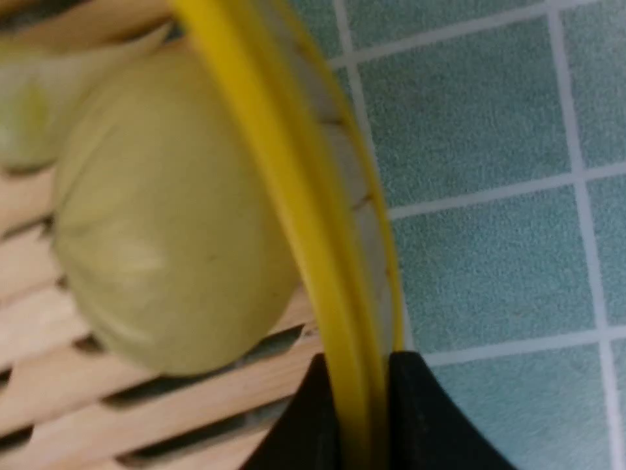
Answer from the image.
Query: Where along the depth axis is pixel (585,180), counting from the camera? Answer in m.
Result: ~0.136 m
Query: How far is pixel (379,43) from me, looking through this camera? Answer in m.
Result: ~0.141 m
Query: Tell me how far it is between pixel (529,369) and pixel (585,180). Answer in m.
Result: ~0.049 m
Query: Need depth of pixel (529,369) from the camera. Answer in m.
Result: ~0.148 m
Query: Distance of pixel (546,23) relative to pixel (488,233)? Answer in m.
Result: ~0.050 m
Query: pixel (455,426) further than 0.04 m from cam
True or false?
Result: true
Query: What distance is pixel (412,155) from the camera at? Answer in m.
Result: ~0.144 m
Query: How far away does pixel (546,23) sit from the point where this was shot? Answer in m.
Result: ~0.132 m
